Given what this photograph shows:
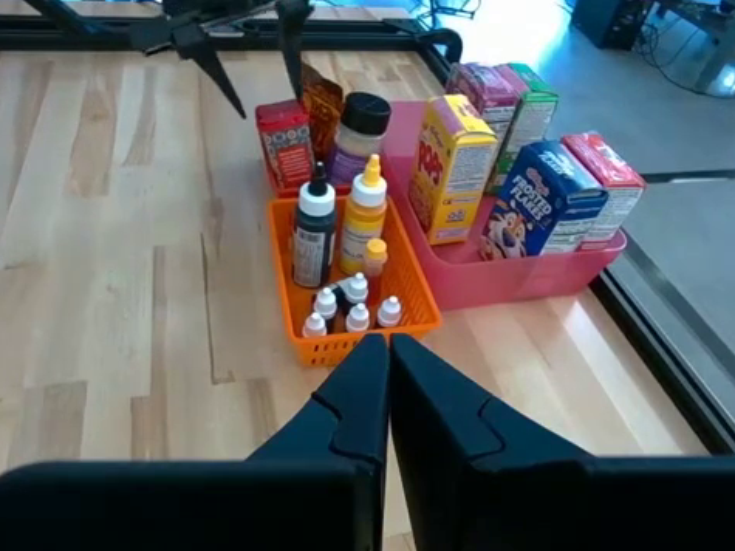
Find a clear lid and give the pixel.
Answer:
[361,129]

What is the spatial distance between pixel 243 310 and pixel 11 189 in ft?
0.911

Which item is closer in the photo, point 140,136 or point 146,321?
point 146,321

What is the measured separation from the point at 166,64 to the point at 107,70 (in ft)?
0.251

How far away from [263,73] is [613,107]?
2.541 m

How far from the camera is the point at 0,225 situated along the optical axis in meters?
0.447

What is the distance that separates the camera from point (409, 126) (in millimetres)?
573

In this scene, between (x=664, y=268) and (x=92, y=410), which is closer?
(x=92, y=410)

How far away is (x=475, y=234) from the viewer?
521mm

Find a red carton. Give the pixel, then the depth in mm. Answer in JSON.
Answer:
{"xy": [283, 146], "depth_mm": 460}

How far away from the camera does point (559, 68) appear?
293.6 cm

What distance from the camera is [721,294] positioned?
5.971 ft

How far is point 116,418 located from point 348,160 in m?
0.283

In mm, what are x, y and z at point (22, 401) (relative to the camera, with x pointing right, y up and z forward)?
(-243, -89, 341)

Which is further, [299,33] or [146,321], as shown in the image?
[299,33]

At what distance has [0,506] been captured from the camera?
0.107ft

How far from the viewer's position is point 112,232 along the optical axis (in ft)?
1.508

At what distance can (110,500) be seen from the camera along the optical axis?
3.3 cm

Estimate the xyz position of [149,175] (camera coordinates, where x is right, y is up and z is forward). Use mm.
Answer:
(-231, 105, 521)
